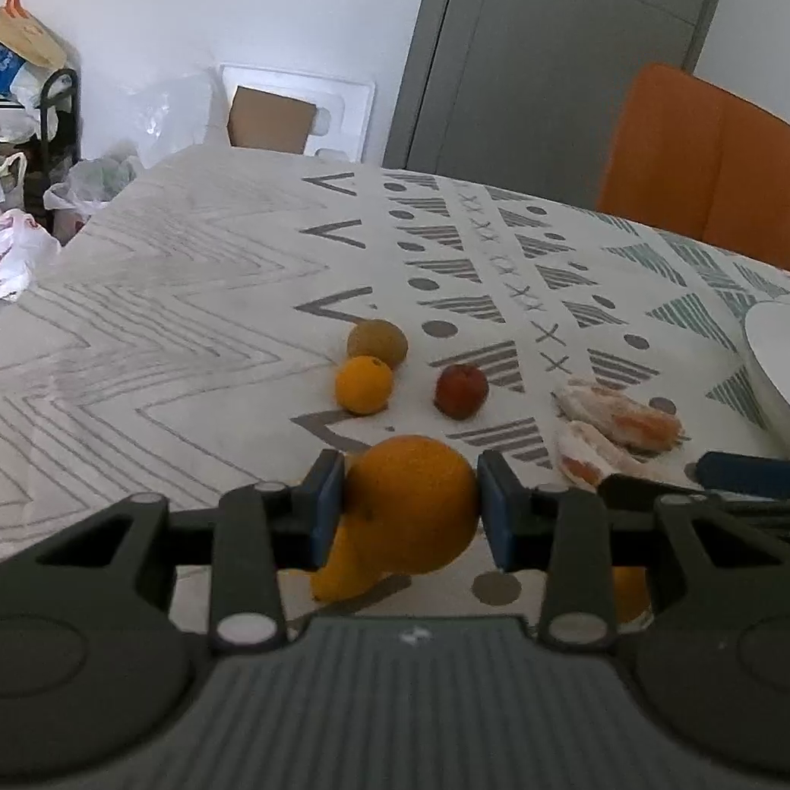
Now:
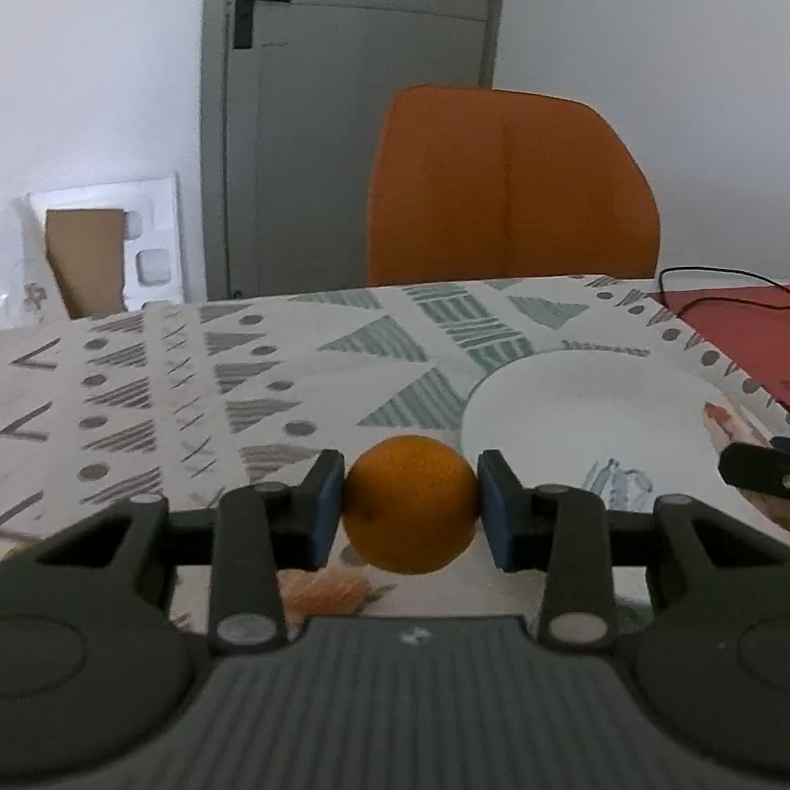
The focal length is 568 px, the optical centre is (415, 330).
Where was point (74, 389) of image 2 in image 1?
[384, 215]
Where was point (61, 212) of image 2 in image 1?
[252, 91]
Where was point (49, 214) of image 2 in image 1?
[239, 90]
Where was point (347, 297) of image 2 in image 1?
[611, 219]
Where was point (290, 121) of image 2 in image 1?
[496, 67]
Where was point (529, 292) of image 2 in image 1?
[747, 265]
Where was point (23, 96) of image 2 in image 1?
out of view
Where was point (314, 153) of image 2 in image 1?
[511, 102]
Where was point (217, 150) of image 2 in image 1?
[421, 73]
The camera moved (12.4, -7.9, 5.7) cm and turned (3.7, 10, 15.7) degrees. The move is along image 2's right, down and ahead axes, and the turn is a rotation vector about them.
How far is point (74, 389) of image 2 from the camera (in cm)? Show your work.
Same point in image 1: (384, 215)
Lens distortion: too large to triangulate
Depth ≈ 33.7 cm
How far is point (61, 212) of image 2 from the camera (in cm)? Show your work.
Same point in image 1: (252, 91)
Lens distortion: too large to triangulate
Depth ≈ 135.1 cm
